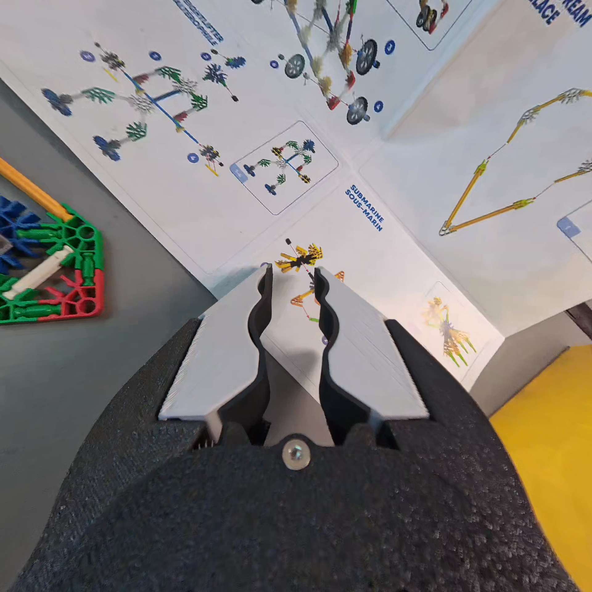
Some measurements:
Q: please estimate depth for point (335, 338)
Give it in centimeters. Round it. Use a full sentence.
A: Point (335, 338) appears at a camera distance of 9 cm.
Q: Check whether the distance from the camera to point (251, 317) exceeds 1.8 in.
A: Yes.
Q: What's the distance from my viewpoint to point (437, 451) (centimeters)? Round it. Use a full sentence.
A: The depth of point (437, 451) is 6 cm.
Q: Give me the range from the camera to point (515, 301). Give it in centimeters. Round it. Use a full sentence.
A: The depth of point (515, 301) is 20 cm.
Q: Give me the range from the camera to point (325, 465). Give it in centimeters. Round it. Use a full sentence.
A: Point (325, 465) appears at a camera distance of 5 cm.
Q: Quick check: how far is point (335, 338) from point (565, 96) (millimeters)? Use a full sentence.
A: Measured point to point, point (335, 338) and point (565, 96) are 205 mm apart.
